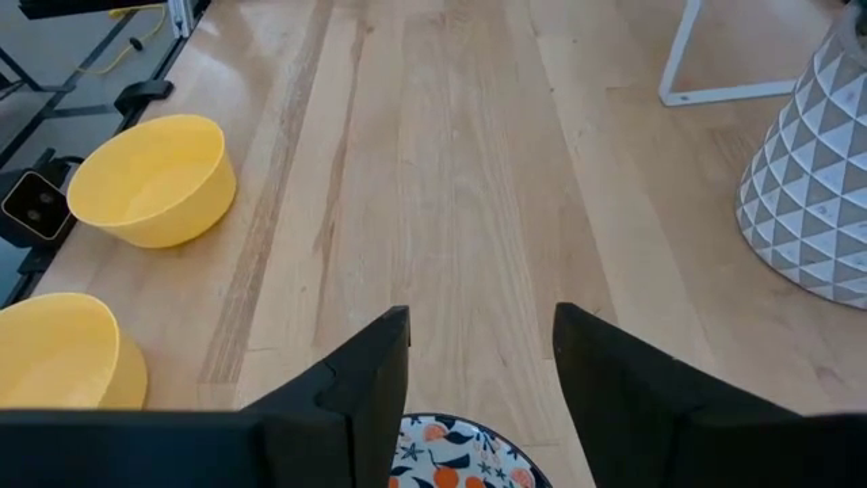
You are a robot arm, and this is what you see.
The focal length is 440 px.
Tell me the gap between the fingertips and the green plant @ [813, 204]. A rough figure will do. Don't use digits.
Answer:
twenty-two centimetres
